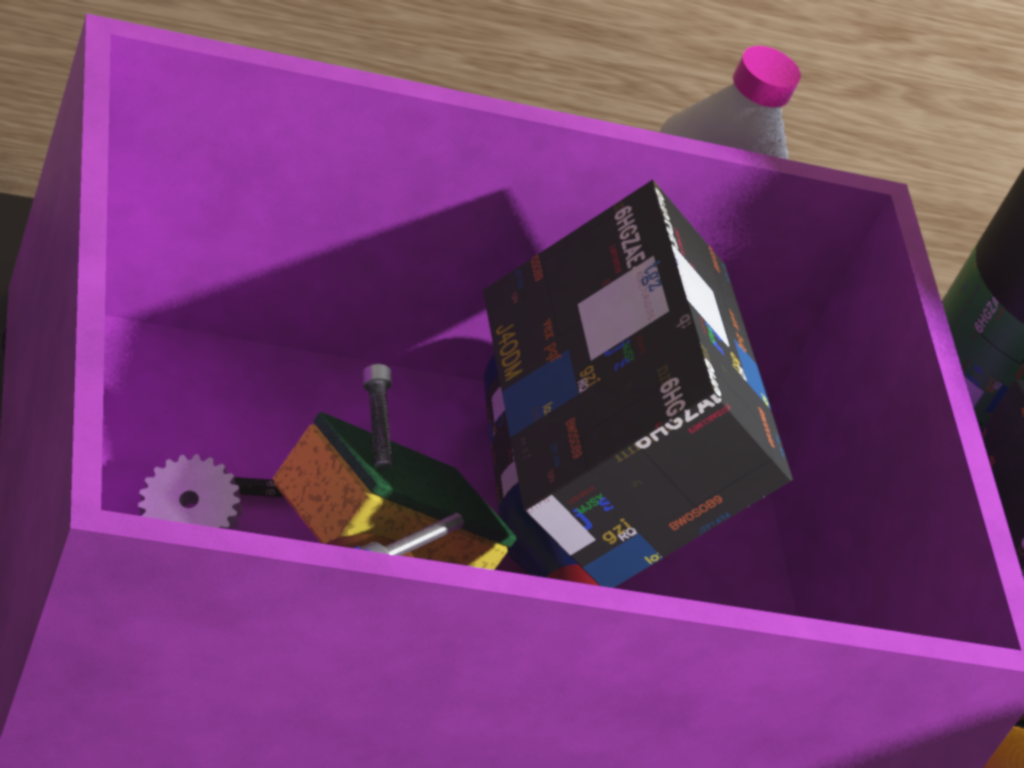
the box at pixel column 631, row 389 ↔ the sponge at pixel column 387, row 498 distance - 117 mm
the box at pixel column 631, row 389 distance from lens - 1120 mm
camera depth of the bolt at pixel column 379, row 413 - 1163 mm
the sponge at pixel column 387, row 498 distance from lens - 1147 mm
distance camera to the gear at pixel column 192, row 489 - 1191 mm
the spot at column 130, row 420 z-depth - 1241 mm
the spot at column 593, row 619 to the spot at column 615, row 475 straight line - 98 mm
